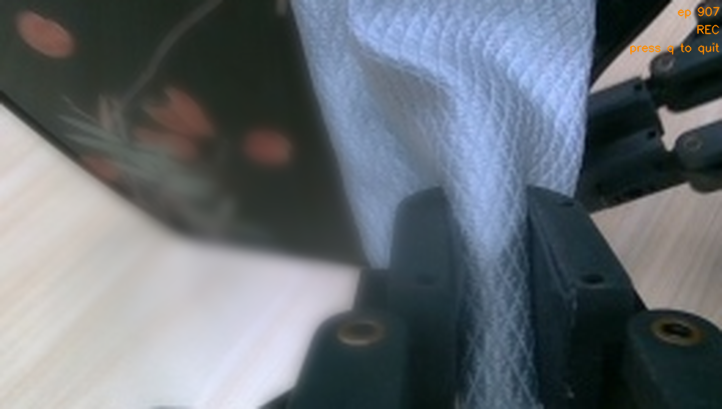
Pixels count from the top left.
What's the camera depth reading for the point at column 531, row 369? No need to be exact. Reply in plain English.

Depth: 85 millimeters.

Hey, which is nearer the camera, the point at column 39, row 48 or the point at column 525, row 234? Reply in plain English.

Closer: the point at column 525, row 234

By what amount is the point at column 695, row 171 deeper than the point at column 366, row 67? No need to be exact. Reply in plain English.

By about 64 millimeters.

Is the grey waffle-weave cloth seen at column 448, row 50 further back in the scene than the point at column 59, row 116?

no

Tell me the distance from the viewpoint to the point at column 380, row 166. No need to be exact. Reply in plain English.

Roughly 100 millimeters from the viewpoint.

